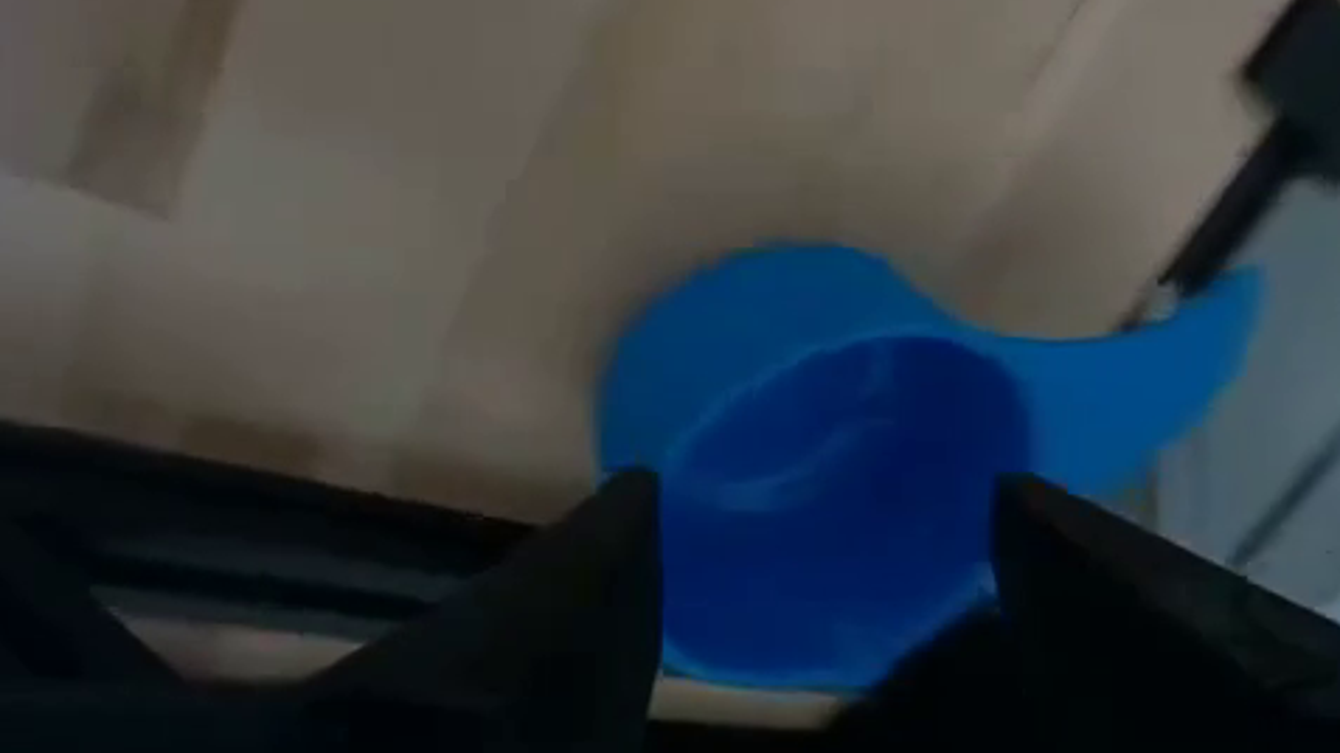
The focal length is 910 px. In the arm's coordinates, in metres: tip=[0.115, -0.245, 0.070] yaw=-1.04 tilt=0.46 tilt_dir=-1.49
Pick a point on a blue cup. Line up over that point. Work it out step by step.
Blue cup: pixel (835, 504)
Going straight down, the gripper lands at: (631, 249)
Offset right in the image ≈ 0.035 m
Offset up in the image ≈ -0.059 m
Image right, in the arm's axes = (cos(yaw), sin(yaw)) = (cos(-1.04), sin(-1.04)) = (0.506, -0.862)
Image up, in the arm's axes = (-sin(yaw), cos(yaw)) = (0.862, 0.506)
Move = offset right × image right + offset up × image up = 0.035 × (0.506, -0.862) + (-0.059) × (0.862, 0.506) = (-0.033, -0.060) m
Goal = tip + move = (0.115, -0.245) + (-0.033, -0.060) = (0.082, -0.305) m
Distance to move = √((-0.033)² + (-0.060)²) = 0.068 m
Already lined up (within 0.02 m)? 0.068 ≥ 0.02, so no
